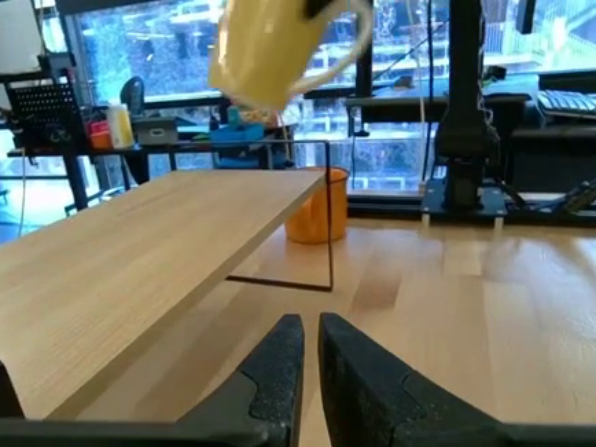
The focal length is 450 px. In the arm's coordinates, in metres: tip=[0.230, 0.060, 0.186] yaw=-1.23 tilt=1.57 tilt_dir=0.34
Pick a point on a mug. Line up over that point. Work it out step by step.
Mug: pixel (269, 39)
Going straight down, the gripper lands: below the image
Offset right in the image ≈ -0.003 m
Offset up in the image ≈ 0.300 m
Image right, in the arm's axes = (cos(yaw), sin(yaw)) = (cos(-1.23), sin(-1.23)) = (0.334, -0.942)
Image up, in the arm's axes = (-sin(yaw), cos(yaw)) = (0.942, 0.334)
Move = offset right × image right + offset up × image up = -0.003 × (0.334, -0.942) + 0.300 × (0.942, 0.334) = (0.282, 0.103) m
Goal = tip + move = (0.230, 0.060) + (0.282, 0.103) = (0.512, 0.163) m
Length of the move = √(0.282² + 0.103²) = 0.300 m
Lined up already (within 0.02 m)? 0.300 ≥ 0.02, so no
